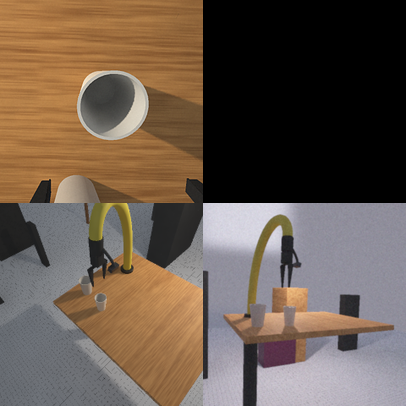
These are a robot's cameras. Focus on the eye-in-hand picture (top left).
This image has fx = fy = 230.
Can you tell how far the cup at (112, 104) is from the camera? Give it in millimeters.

It's about 295mm away.

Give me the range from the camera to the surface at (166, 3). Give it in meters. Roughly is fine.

It's roughly 0.30m from the lens.

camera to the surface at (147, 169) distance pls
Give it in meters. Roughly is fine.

Its depth is about 0.35m.

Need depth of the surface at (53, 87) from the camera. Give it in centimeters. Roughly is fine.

Roughly 30cm.

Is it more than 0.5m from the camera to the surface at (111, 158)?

No.

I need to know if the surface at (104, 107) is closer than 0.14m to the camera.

No.

